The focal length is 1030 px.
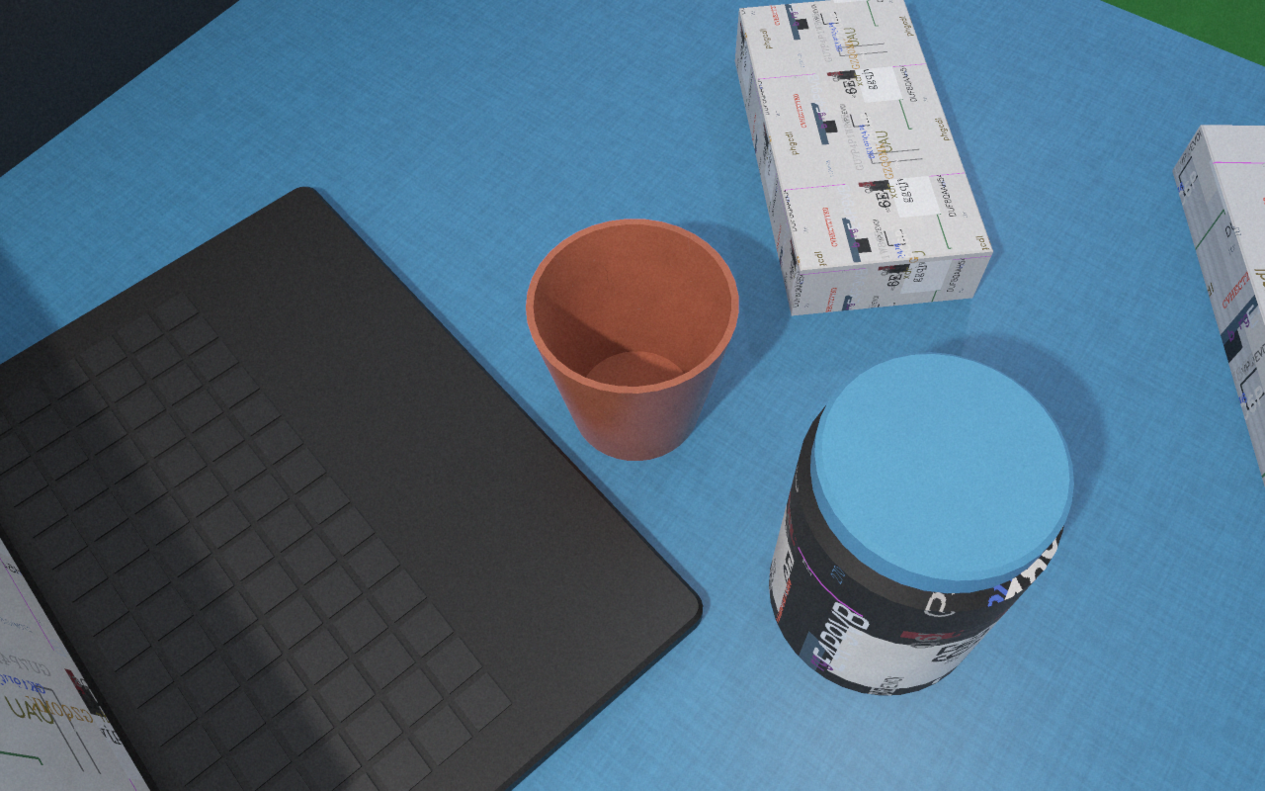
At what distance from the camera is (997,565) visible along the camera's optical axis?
0.994 ft

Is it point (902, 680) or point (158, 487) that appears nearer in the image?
point (902, 680)

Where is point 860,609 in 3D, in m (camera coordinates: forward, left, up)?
(0.336, -0.074, -0.070)

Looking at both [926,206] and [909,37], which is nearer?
[926,206]

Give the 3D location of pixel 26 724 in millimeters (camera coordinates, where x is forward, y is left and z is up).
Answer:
(338, 199, -108)

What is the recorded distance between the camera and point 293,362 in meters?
0.481

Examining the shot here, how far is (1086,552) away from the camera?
17.26 inches

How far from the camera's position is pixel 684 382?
1.282 feet

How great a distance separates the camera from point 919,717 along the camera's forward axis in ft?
1.330

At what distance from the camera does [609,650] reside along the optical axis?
409 millimetres

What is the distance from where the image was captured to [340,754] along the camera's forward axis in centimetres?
39.0

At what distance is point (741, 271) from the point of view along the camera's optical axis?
517 mm

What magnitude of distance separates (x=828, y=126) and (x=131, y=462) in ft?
1.192

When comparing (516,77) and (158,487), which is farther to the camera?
(516,77)

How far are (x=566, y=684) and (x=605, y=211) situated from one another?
0.820ft

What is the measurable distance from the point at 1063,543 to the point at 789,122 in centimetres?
23.9

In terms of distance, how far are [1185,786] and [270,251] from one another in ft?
1.525
